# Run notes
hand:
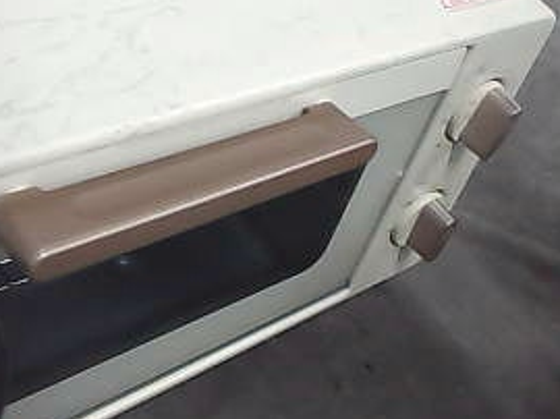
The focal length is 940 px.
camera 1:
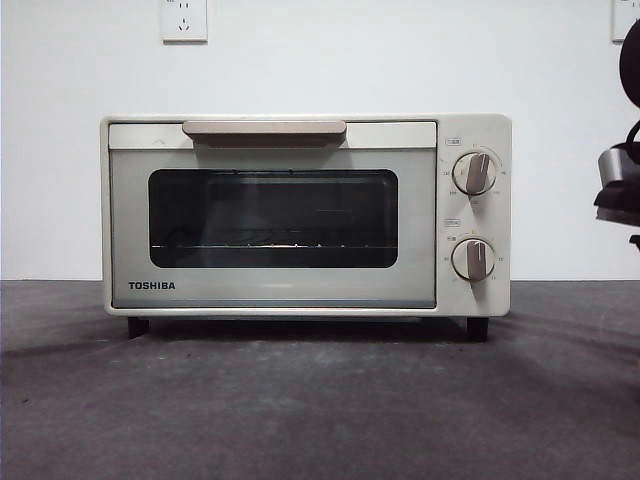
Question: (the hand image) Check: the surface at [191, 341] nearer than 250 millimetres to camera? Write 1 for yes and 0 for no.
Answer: 0

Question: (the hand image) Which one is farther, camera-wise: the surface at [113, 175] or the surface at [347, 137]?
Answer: The surface at [347, 137].

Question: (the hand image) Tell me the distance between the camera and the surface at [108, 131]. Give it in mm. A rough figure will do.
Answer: Approximately 285 millimetres.

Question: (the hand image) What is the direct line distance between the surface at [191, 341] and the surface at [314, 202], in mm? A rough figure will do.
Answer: Approximately 87 millimetres.

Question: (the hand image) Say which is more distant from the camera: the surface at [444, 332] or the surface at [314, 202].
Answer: The surface at [444, 332].

